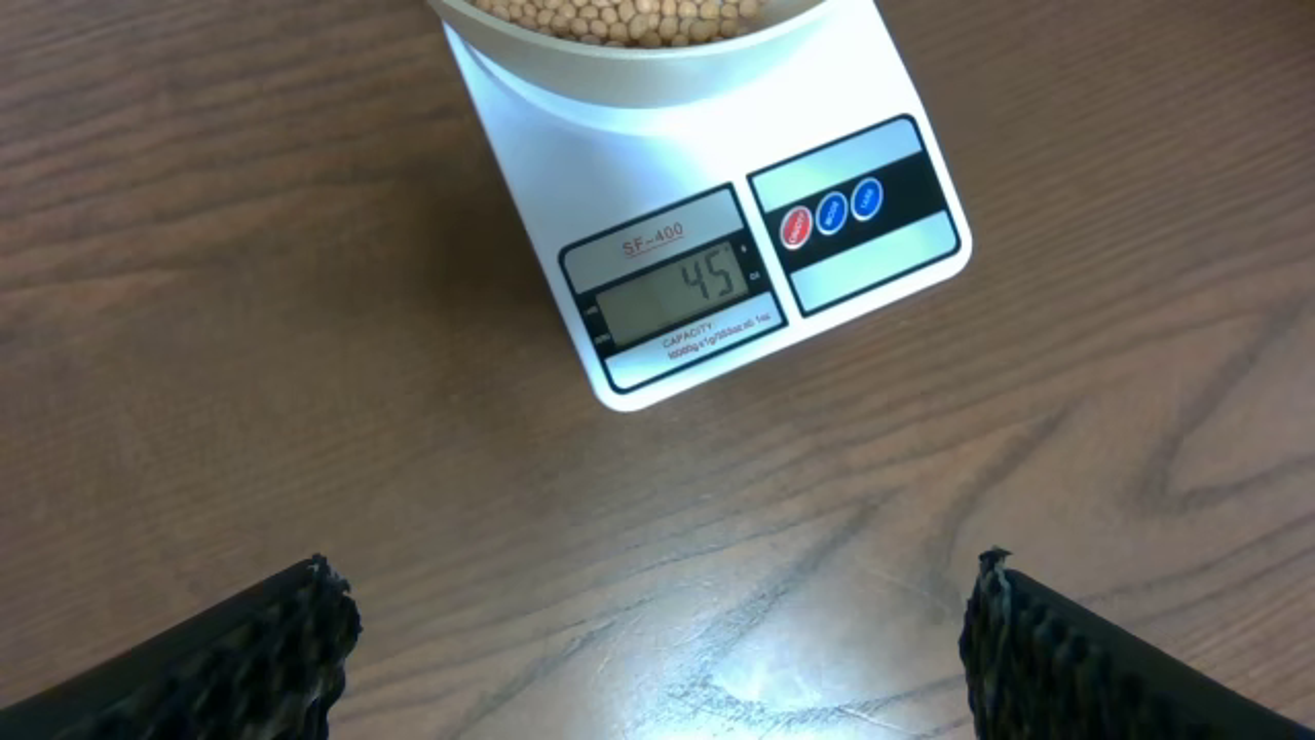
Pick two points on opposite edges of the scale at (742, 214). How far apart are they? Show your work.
True size ≈ 14.9 cm
Edges: (527, 226), (904, 69)
Apparent size = √((904 − 527)² + (226 − 69)²) = 408 px
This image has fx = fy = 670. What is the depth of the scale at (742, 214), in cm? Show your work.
Distance from the camera = focal length × true size ÷ apparent size = 670 × 14.9 ÷ 408 = 24.5 cm
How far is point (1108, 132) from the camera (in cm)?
26.9
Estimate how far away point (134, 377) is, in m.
0.239
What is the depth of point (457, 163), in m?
0.253
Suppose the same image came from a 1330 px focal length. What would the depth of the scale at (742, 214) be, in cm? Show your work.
Distance from the camera = focal length × true size ÷ apparent size = 1330 × 14.9 ÷ 408 = 48.6 cm
